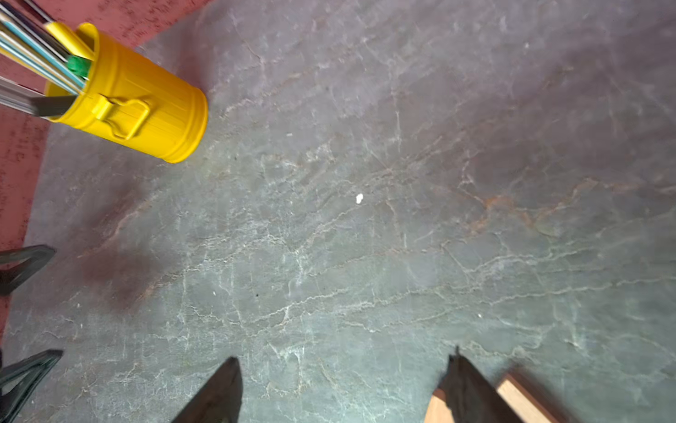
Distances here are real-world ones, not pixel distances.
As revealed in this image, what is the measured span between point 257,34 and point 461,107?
0.807 feet

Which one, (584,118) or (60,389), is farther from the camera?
(60,389)

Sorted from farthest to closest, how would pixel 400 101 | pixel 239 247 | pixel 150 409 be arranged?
pixel 150 409
pixel 239 247
pixel 400 101

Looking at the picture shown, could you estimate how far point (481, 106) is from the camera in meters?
0.208

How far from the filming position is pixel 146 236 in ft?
1.247

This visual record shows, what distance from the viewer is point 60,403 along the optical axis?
41.1 cm

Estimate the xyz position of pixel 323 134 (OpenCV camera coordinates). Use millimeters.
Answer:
(-13, -64, 272)

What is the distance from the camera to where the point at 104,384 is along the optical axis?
37.0 centimetres

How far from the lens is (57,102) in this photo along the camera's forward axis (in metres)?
0.267

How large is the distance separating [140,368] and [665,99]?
1.578ft

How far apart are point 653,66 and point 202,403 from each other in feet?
0.837

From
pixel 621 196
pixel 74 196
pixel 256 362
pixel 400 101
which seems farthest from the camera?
pixel 74 196

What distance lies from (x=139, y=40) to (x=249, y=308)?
457 mm

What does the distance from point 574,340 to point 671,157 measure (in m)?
0.102

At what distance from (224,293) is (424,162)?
216 mm

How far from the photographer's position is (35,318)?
49.2 centimetres

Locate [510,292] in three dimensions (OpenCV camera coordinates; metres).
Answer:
(0.103, 0.045, 0.183)

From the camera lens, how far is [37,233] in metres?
0.545

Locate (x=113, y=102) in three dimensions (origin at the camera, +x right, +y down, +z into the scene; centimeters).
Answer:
(-20.3, -9.2, 27.9)

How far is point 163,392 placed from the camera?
318 mm

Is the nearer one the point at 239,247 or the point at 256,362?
the point at 256,362

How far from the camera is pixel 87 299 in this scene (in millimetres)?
422

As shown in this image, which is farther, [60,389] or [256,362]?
[60,389]
